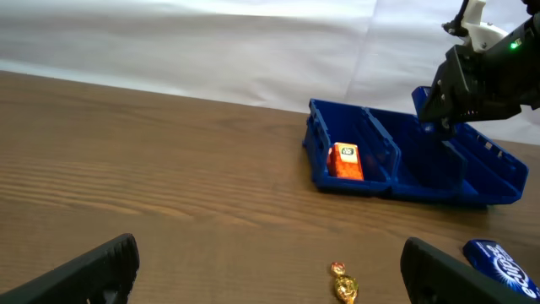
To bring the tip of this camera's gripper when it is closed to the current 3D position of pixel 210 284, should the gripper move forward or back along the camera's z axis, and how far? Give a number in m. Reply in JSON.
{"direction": "forward", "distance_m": 0.159}

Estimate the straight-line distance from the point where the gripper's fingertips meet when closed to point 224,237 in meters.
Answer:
0.219

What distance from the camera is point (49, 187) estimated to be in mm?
326

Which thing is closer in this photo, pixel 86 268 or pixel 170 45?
pixel 86 268

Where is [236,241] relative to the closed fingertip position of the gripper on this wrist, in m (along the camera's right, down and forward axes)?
(-0.030, 0.061, 0.204)

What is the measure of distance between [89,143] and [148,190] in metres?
0.145

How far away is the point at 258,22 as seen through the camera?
0.520m

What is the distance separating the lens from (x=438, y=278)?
7.1 centimetres

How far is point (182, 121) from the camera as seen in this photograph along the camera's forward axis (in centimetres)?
51.0

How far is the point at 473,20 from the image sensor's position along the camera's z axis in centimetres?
31.8

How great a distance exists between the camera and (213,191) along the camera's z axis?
364 mm

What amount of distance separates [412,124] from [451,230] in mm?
192

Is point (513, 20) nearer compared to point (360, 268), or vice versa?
point (360, 268)

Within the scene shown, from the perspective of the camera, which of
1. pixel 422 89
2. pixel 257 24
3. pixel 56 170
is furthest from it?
pixel 257 24

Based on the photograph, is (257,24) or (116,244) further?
(257,24)

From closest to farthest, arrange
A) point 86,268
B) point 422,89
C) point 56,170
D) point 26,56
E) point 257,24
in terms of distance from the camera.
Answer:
point 86,268 → point 56,170 → point 422,89 → point 257,24 → point 26,56

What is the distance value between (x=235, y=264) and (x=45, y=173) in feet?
0.889

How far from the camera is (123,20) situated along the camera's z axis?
20.88 inches

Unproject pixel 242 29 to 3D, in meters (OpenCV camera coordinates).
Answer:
(-0.041, -0.238, 0.528)

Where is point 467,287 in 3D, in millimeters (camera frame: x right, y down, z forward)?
(48, 31, 63)

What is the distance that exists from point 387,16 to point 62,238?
60.1cm

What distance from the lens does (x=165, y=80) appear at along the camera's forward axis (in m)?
0.587

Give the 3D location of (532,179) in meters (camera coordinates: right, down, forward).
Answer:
(0.520, 0.052, 0.525)

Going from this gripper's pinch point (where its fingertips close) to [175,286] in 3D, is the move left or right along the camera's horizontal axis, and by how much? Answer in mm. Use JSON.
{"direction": "left", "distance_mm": 81}

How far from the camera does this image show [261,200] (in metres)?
0.362

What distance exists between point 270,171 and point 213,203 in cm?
11.1

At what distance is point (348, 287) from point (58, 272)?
0.251m
